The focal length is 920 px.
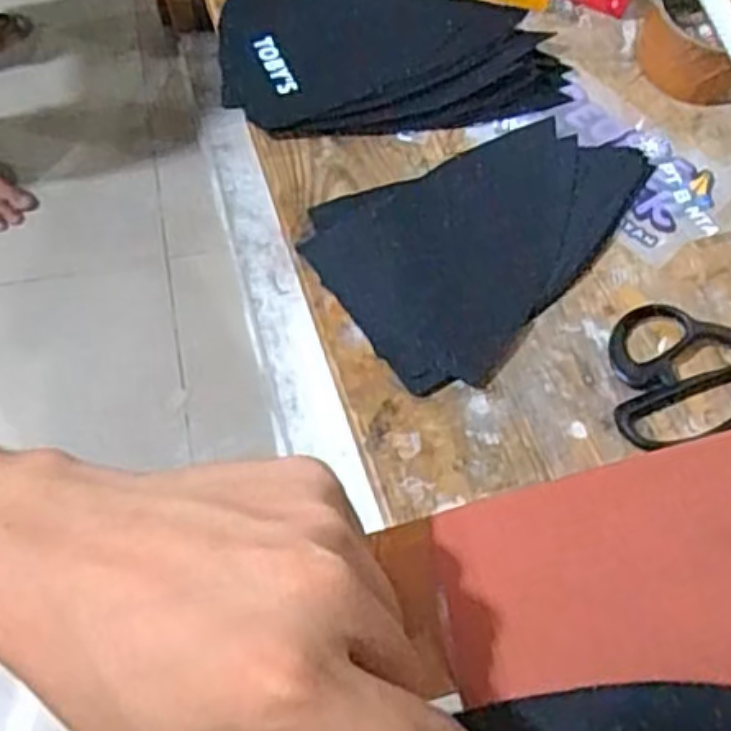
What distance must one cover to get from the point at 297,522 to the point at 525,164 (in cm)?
34.7

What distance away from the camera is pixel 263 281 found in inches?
50.02

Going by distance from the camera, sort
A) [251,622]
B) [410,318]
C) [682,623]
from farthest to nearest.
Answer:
1. [410,318]
2. [682,623]
3. [251,622]

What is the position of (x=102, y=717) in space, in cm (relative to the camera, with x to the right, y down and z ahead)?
(-6.3, 8.5, 24.8)

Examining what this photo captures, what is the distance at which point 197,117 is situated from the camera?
1.398 m

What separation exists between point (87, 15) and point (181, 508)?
4.834 ft

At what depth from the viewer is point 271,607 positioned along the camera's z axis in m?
0.237

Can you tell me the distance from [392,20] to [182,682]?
18.29 inches

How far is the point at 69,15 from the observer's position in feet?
5.023

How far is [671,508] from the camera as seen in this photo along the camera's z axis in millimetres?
310

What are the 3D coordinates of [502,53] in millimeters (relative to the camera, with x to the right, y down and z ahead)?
(88, -202, 572)

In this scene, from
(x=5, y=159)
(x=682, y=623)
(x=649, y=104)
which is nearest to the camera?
(x=682, y=623)

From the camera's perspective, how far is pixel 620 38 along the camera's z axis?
58.8 centimetres

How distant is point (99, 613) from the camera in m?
0.249

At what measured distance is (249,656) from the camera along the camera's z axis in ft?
0.756

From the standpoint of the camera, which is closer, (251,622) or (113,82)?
(251,622)

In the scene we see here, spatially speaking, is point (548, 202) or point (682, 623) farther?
point (548, 202)

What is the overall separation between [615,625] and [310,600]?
112 millimetres

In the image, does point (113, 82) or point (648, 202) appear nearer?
point (648, 202)

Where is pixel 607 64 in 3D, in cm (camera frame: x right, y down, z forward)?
(16.0, -19.9, 58.0)

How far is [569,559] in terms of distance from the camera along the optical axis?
306mm

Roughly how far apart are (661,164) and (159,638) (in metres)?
0.426

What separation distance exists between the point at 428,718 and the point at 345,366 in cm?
26.6
